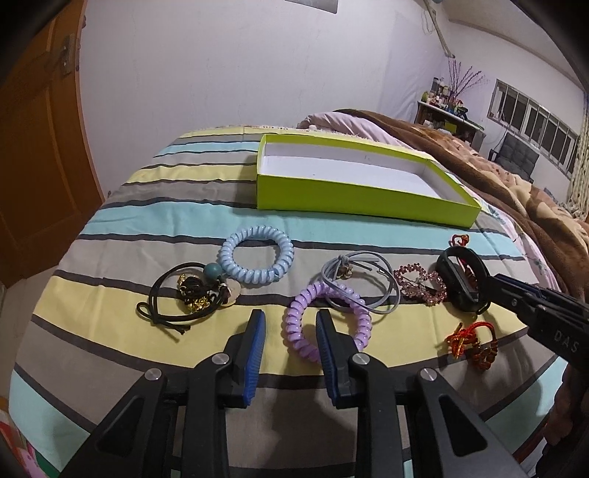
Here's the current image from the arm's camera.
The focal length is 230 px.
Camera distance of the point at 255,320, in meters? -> Roughly 0.106 m
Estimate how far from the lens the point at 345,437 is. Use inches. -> Roughly 3.3 in
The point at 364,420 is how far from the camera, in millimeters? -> Roughly 50 mm
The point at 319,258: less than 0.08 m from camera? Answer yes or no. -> No
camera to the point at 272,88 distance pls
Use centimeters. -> Roughly 106.8 cm
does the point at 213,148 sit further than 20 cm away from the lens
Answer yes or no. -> Yes
